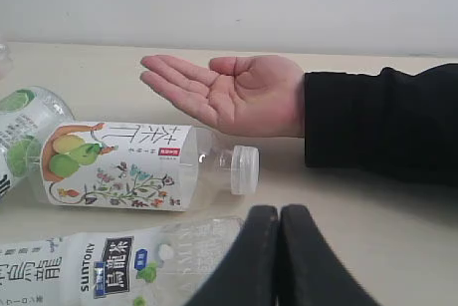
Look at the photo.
Query: Would the gripper have to move left or right to meet the spot located at (80, 284)?
Result: Left
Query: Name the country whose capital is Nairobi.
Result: Kenya
Query: How far ahead, along the approach direction, is the spot located at (80, 284) from the gripper fingers in mm?
Result: 124mm
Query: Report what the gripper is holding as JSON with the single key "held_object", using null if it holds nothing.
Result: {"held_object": null}
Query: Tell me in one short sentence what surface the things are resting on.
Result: They are resting on a plain, light beige tabletop.
Query: Up or down from the gripper's aim in the wrist cam: how far to the spot located at (80, 284) in mm?
Result: Down: 119mm
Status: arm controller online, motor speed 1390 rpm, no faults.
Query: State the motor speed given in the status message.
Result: 1390 rpm
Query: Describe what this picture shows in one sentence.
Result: Several plastic drink bottles with printed labels lie on their sides while an open, palm-up hand in a black sleeve rests behind them and a dark gripper shows at the bottom edge.
